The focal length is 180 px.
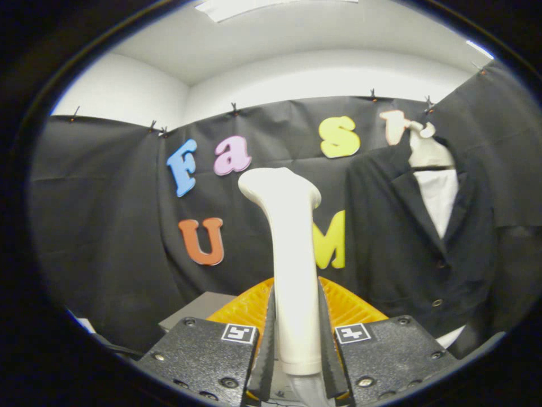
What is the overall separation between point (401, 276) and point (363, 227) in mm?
151

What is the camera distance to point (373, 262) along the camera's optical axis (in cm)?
30.9

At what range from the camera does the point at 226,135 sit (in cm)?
90.6

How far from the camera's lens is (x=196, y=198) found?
92.8 cm

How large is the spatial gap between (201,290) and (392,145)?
3.902 ft

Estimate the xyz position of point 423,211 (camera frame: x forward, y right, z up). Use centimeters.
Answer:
(25.9, 28.9, -1.7)

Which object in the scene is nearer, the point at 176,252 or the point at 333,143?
the point at 333,143

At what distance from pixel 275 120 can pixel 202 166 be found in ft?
1.558

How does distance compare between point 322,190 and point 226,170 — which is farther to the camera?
point 226,170

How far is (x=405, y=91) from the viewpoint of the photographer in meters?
0.702

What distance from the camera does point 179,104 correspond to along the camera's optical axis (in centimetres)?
124.8

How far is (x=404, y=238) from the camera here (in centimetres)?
27.8

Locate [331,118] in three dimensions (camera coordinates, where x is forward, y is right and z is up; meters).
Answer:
(0.795, 0.290, 0.498)

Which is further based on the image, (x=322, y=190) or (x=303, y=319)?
(x=322, y=190)

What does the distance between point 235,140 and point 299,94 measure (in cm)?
53.8

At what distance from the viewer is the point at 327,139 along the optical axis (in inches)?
31.37

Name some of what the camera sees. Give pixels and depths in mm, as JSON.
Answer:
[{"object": "grey flat-topped box", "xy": [199, 307], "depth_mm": 500}, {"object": "black button-front jacket", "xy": [414, 238], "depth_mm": 268}, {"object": "smooth cream-white plastic garment steamer", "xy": [291, 265], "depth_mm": 113}]

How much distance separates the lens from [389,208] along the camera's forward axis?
11.89 inches
